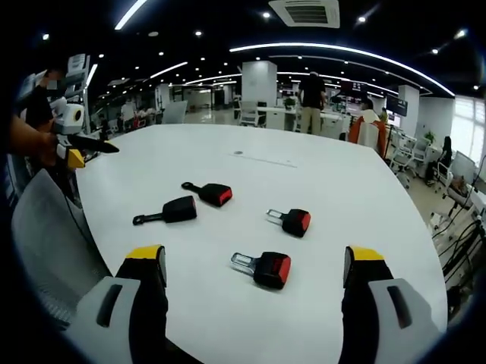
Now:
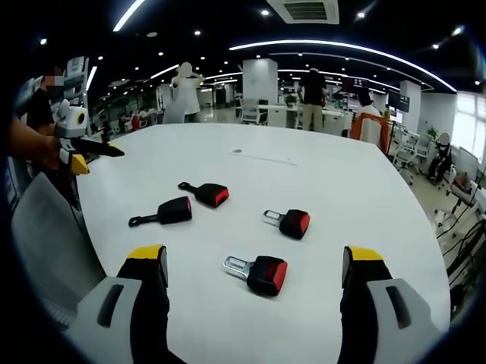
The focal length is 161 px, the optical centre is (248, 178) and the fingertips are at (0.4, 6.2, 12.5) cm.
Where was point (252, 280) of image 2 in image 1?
[258, 274]
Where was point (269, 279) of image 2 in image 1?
[274, 273]
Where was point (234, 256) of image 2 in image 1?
[240, 253]
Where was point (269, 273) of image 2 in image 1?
[274, 267]
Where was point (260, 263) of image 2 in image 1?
[265, 258]
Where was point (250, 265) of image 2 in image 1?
[256, 261]
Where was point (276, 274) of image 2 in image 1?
[281, 269]
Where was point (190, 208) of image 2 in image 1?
[195, 207]
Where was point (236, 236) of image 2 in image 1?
[241, 234]
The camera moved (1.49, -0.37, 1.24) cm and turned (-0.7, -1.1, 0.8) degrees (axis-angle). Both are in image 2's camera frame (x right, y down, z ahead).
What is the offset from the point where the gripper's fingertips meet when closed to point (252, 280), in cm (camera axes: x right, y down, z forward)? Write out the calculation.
In image 1: (258, 274)
Lens distortion: too large to triangulate
Estimated depth ≈ 18.2 cm
Right of the camera ≈ 0.5 cm
Down from the camera ≈ 13.5 cm
Offset = (right, down, depth) - fingertips = (0.5, 13.5, 18.2) - (0.4, 6.2, 12.5) = (0.1, 7.3, 5.7) cm
Between the fingers? no
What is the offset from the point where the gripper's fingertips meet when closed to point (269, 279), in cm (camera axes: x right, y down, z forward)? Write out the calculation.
In image 1: (274, 273)
Lens distortion: too large to triangulate
Estimated depth ≈ 17.5 cm
Right of the camera ≈ 2.7 cm
Down from the camera ≈ 12.9 cm
Offset = (right, down, depth) - fingertips = (2.7, 12.9, 17.5) - (0.4, 6.2, 12.5) = (2.3, 6.7, 5.0) cm
Between the fingers? no
